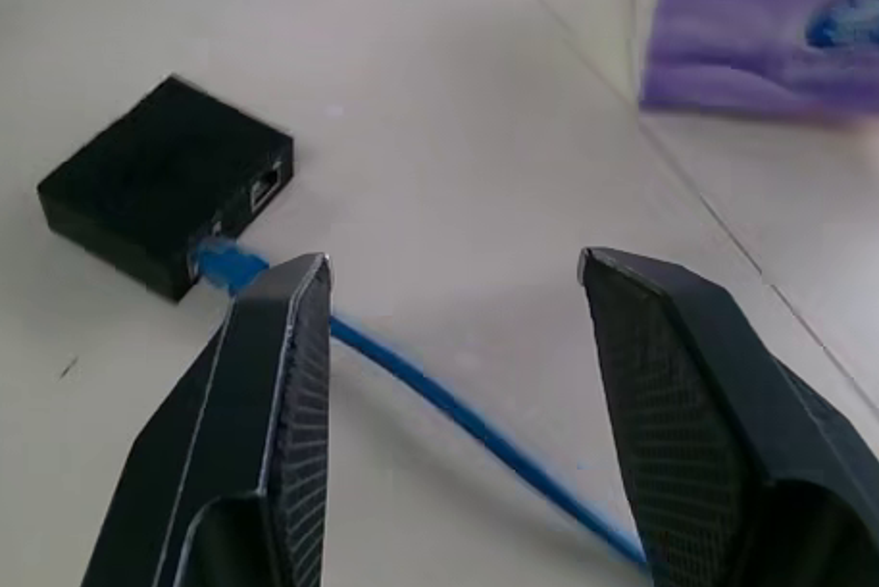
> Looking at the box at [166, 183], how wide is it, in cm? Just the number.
5.6
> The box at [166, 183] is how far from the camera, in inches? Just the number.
7.9
